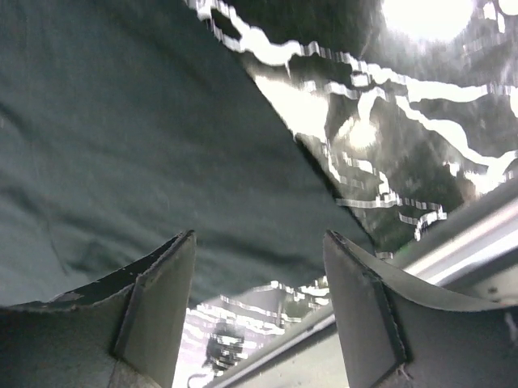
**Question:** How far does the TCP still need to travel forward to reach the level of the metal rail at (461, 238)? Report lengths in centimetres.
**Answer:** 2.4 centimetres

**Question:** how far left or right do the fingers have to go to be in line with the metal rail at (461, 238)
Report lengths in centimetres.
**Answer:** 12.5 centimetres to the right

